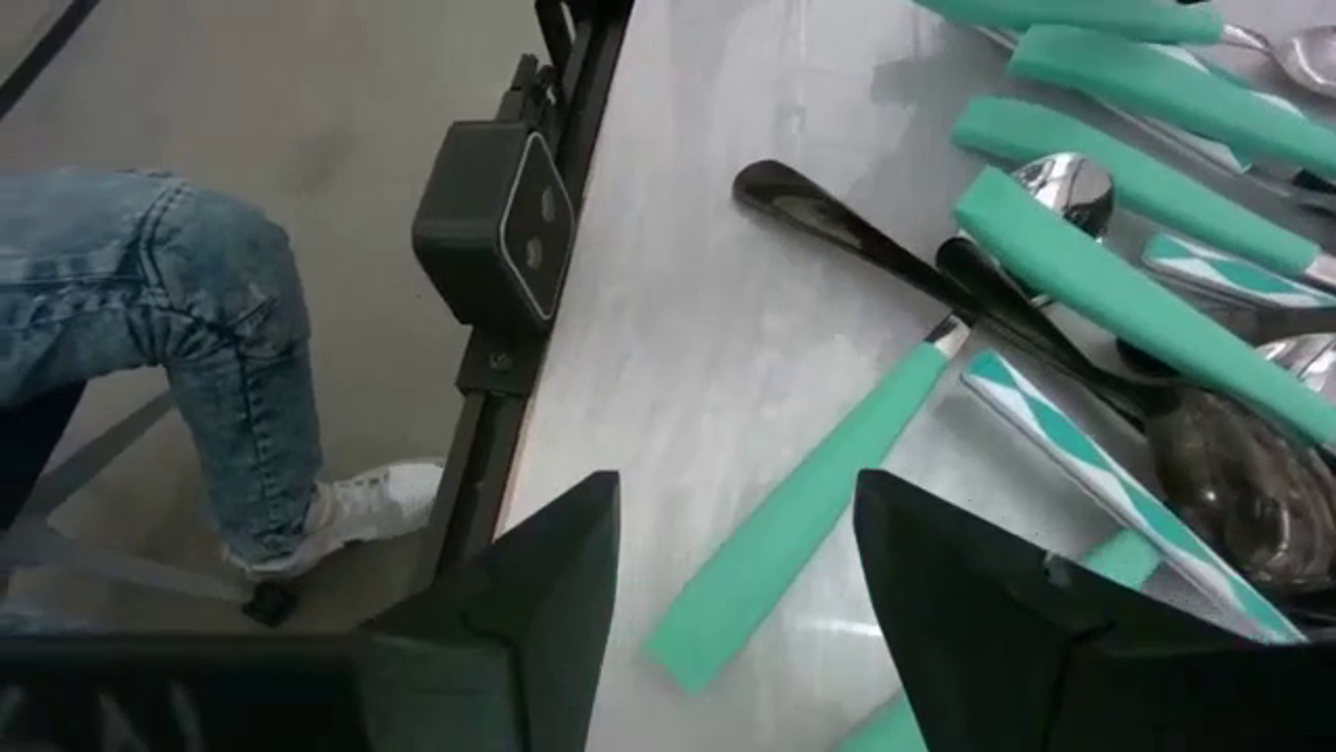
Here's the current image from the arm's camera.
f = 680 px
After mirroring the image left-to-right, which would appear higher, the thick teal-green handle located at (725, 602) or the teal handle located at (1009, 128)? the teal handle
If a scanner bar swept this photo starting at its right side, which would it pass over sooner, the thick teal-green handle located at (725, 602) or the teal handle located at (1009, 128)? the teal handle
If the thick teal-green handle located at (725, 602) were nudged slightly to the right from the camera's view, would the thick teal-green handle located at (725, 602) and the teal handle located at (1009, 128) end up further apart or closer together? closer together
